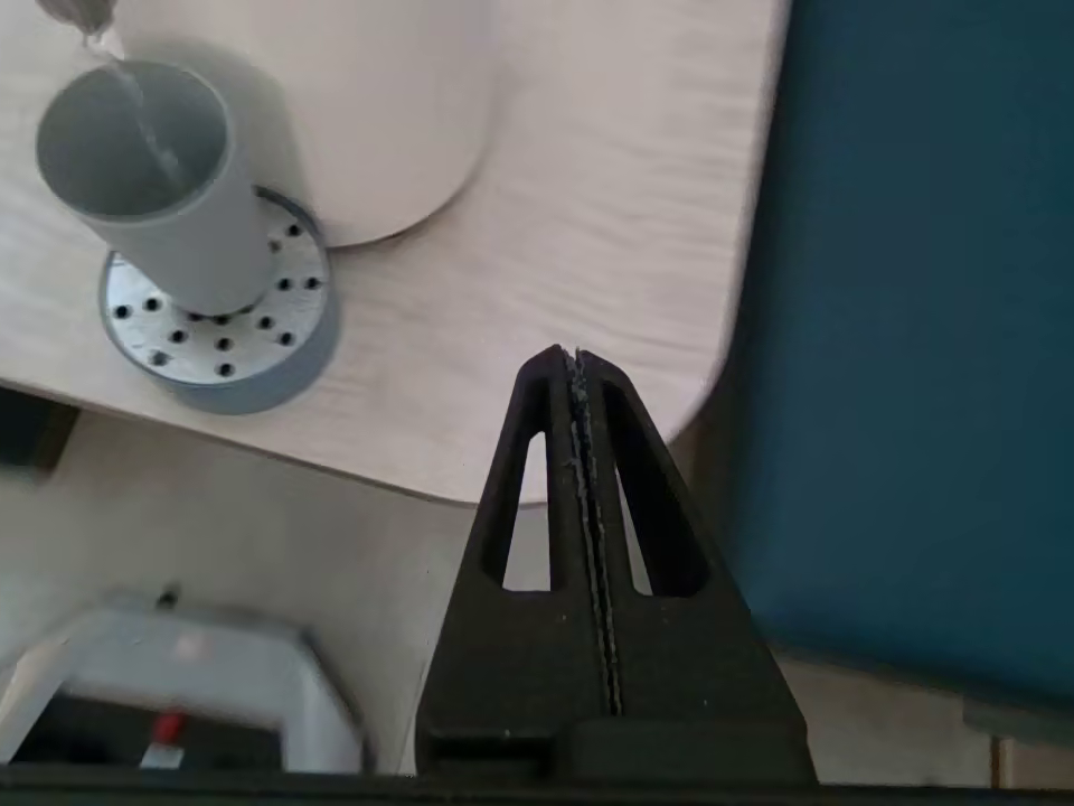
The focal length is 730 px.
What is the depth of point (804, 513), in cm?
70.9
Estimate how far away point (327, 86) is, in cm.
31.6
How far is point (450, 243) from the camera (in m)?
0.44
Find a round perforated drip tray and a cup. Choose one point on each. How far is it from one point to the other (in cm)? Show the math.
Round perforated drip tray: at (238, 359), depth ≈ 36.9 cm
Cup: at (169, 143), depth ≈ 30.8 cm
Offset across the image ≈ 8.8 cm
Depth offset = 36.9 − 30.8 = 6.1 cm
Distance = √(offset across the image² + depth offset²) = √(8.8² + 6.1²) = 10.7 cm
